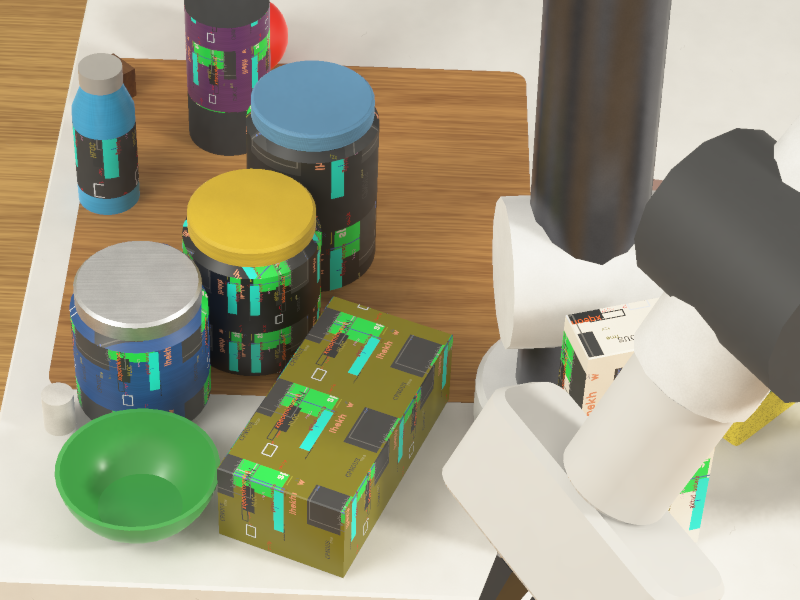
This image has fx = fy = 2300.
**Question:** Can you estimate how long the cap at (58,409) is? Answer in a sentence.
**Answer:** The estimated length of the cap at (58,409) is 0.03 metres.

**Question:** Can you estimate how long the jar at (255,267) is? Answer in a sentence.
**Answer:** The estimated length of the jar at (255,267) is 0.13 metres.

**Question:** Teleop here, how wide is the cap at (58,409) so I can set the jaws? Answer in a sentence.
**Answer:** The true width of the cap at (58,409) is 0.02 metres.

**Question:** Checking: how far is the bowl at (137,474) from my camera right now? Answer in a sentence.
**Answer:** The bowl at (137,474) is at a depth of 1.44 metres.

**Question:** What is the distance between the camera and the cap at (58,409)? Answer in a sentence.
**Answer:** The z-distance from the camera to the cap at (58,409) is 1.45 metres.

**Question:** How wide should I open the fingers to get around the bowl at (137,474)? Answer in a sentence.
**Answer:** The span of the bowl at (137,474) from edge to edge is 0.10 metres.

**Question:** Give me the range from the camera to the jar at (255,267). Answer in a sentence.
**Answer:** The depth of the jar at (255,267) is 1.44 metres.

